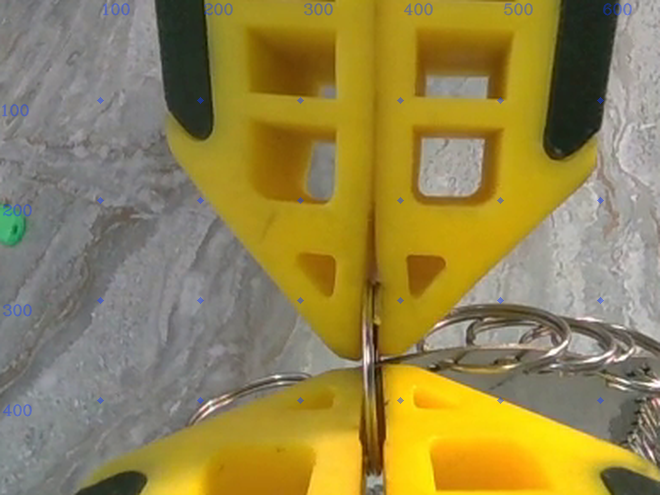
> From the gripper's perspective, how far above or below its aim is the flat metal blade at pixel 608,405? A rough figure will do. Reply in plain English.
11 cm down in the tool frame.
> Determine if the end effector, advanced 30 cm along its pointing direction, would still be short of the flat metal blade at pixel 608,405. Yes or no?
no
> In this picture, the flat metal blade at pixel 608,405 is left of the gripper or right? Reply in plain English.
For the flat metal blade at pixel 608,405, it's right.
